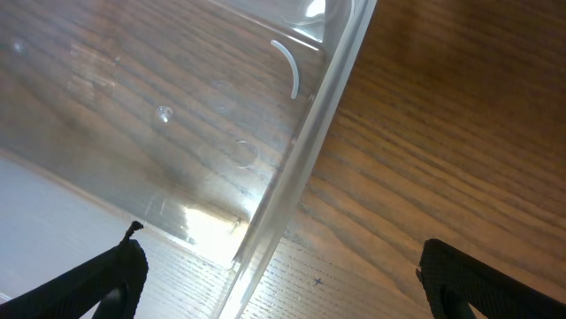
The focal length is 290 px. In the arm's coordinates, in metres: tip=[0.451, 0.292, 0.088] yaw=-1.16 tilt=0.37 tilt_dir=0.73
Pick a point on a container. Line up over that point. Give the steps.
Container: pixel (170, 96)
Going straight down, the gripper lands at: (299, 200)
Gap right in the picture ≈ -0.087 m
Gap up in the picture ≈ 0.070 m
Picture right, in the arm's axes = (cos(yaw), sin(yaw)) = (cos(-1.16), sin(-1.16)) = (0.399, -0.917)
Picture up, in the arm's axes = (-sin(yaw), cos(yaw)) = (0.917, 0.399)
Move = gap right · picture right + gap up · picture up = -0.087 · (0.399, -0.917) + 0.070 · (0.917, 0.399) = (0.029, 0.108) m
Goal = tip + move = (0.451, 0.292) + (0.029, 0.108) = (0.480, 0.400) m
Length of the move = √(0.029² + 0.108²) = 0.112 m
Lined up already (within 0.02 m)? 0.112 ≥ 0.02, so no
